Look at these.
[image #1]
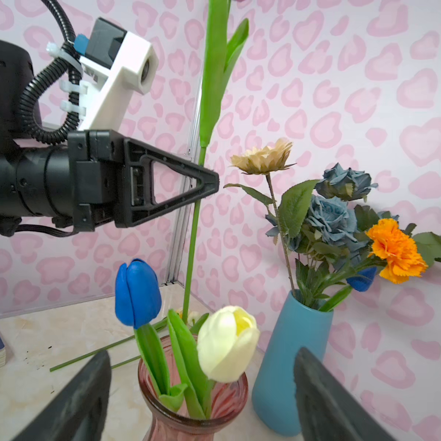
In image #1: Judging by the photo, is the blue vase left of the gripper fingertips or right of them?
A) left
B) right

B)

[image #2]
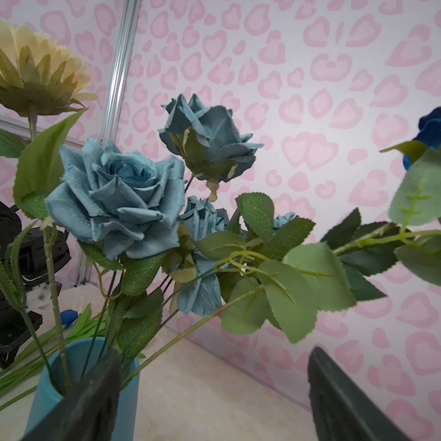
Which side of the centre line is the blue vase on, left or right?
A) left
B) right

A)

